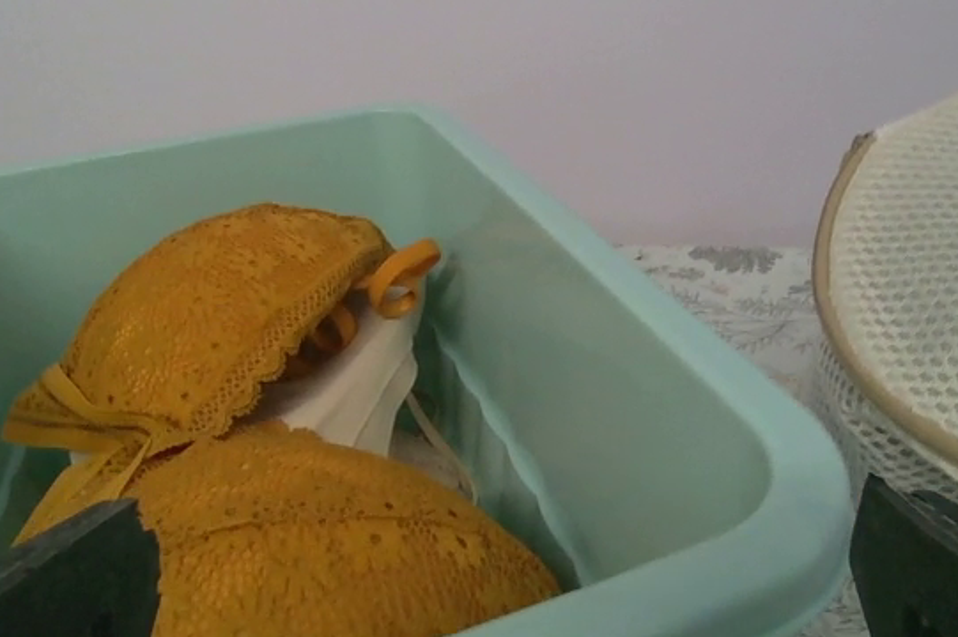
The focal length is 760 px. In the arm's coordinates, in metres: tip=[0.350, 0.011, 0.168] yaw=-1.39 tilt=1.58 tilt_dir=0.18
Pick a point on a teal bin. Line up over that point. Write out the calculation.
Teal bin: at (657, 469)
Going straight down, the gripper lands at: (522, 602)
Gap right in the picture ~ 0.029 m
Gap up in the picture ~ 0.067 m
Picture right, in the arm's axes = (cos(yaw), sin(yaw)) = (cos(-1.39), sin(-1.39)) = (0.180, -0.984)
Picture up, in the arm's axes = (-sin(yaw), cos(yaw)) = (0.984, 0.180)
Move = gap right * picture right + gap up * picture up = 0.029 * (0.180, -0.984) + 0.067 * (0.984, 0.180) = (0.071, -0.016) m
Goal = tip + move = (0.350, 0.011) + (0.071, -0.016) = (0.421, -0.005) m
Length of the move = sqrt(0.071**2 + (-0.016)**2) = 0.073 m
Lined up already (within 0.02 m)? 0.073 >= 0.02, so no
